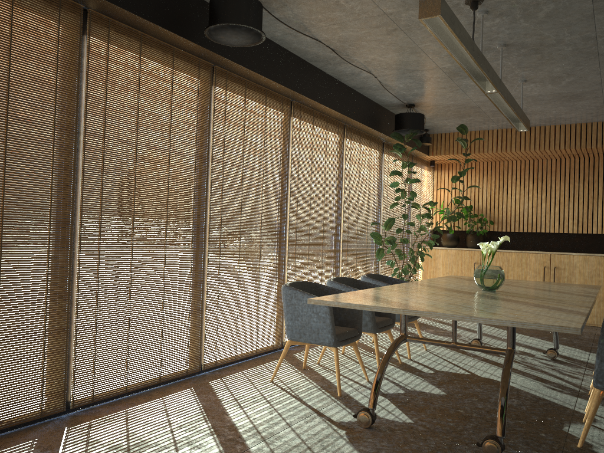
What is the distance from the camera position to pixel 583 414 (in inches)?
171

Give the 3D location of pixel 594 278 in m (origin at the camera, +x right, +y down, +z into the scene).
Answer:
(5.15, 0.91, 9.20)

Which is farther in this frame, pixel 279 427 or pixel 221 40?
pixel 221 40

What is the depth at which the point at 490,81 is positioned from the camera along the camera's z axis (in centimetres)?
483

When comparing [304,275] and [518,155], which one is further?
[518,155]

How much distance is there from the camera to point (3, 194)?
3458 mm

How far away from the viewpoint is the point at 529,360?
6.28 m

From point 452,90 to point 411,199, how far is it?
1869 millimetres

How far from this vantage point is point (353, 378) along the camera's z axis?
5206 millimetres

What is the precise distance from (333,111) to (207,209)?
2.60m

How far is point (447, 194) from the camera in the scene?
36.8 feet

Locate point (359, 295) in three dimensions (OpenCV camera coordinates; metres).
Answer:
(0.47, 0.56, 4.25)

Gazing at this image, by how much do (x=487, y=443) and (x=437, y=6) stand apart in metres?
2.88

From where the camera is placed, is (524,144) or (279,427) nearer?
(279,427)

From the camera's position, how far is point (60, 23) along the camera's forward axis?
3.79 m

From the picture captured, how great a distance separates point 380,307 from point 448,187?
812cm

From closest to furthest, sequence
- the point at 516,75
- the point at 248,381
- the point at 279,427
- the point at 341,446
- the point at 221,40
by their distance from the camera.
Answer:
the point at 341,446 < the point at 279,427 < the point at 221,40 < the point at 248,381 < the point at 516,75

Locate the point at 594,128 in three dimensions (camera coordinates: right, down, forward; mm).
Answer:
(4923, -1654, 8810)

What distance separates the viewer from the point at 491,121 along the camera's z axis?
906cm

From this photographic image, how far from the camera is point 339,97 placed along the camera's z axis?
276 inches

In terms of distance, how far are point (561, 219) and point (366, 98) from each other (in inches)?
195

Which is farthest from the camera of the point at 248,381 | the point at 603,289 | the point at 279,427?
the point at 603,289

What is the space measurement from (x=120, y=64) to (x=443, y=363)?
4.56 m
